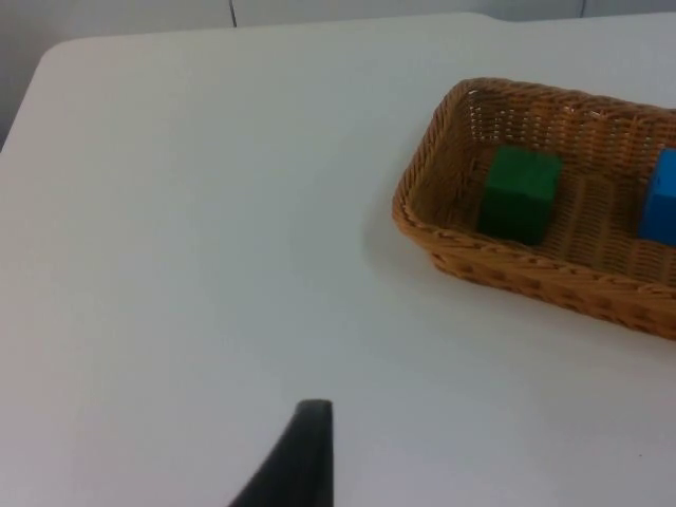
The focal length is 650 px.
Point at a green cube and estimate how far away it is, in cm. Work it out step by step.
Position in the image: (522, 180)
Edge pixels: (508, 239), (529, 152)
Span in the image = √((529 - 508)² + (239 - 152)²) = 89 px
True span ≈ 6.7 cm
Distance from the camera = focal length · true span / span in the image = 650 · 6.7 / 89 = 48.9 cm
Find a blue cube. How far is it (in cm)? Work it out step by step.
Position in the image: (658, 222)
Edge pixels: (657, 163), (657, 241)
Span in the image = 241 - 163 = 78 px
True span ≈ 5.8 cm
Distance from the camera = focal length · true span / span in the image = 650 · 5.8 / 78 = 48.3 cm
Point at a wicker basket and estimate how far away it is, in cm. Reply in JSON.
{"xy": [574, 126], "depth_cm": 53.3}
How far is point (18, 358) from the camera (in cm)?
46.2
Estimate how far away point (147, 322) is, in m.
0.478
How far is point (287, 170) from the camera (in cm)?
57.8
